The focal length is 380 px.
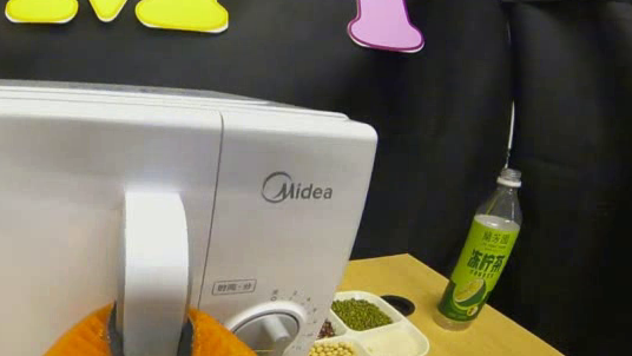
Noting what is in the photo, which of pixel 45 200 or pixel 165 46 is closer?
pixel 45 200

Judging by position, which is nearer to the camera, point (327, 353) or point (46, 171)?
point (46, 171)

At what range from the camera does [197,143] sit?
0.120 meters

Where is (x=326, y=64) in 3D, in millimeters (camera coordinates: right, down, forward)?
(26, -206, 600)

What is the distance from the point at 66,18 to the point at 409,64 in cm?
59.6

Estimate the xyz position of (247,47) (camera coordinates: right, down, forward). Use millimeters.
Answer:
(-94, -223, 534)

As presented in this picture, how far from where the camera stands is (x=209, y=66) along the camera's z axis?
0.513 meters

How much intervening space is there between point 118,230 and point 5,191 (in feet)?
0.139

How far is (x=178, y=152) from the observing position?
118 millimetres

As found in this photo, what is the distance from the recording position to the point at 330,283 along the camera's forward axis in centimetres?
17.1

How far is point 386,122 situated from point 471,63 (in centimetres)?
29.0

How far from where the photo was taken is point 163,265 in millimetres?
104

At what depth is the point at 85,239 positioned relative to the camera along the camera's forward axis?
0.360 feet

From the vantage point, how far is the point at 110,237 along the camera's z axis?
0.114 meters

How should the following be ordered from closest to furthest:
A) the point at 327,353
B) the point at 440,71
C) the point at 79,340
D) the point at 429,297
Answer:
the point at 79,340
the point at 327,353
the point at 429,297
the point at 440,71

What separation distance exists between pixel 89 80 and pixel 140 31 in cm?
11.3

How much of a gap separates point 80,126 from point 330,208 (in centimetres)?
10.3

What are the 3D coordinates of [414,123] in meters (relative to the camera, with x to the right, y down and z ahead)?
(0.196, -0.110, 0.708)

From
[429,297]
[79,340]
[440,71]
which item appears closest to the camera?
[79,340]

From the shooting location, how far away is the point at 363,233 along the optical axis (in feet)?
2.319

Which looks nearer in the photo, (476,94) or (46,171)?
(46,171)

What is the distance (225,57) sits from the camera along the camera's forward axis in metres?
0.522

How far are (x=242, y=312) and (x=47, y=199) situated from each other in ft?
0.311
